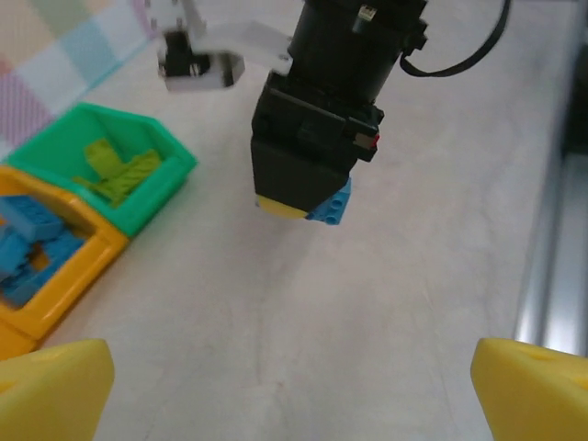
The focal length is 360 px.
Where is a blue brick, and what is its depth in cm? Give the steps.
Location: (28, 216)
Edges: (17, 230), (39, 203)
Size in the image = √((39 - 17)² + (230 - 203)²) = 35 px
Physical size ≈ 3.6 cm
Distance from the camera = focal length × physical size / size in the image = 360 × 3.6 / 35 = 37.0 cm
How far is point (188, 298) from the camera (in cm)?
35.1
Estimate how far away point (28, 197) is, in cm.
39.6
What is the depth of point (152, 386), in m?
0.305
